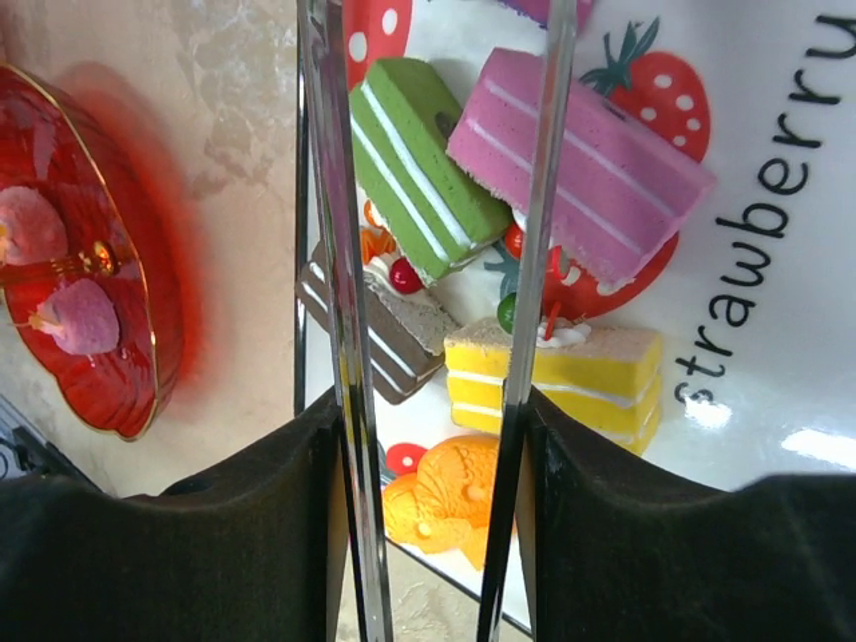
- How far does the hand need to go straight ahead to be even with the pink toy cake at pixel 34,237? No need to be exact. Say it as you would aloud.
- eight inches
- To grab the pink toy cake at pixel 34,237, do I steer left or right?
- left
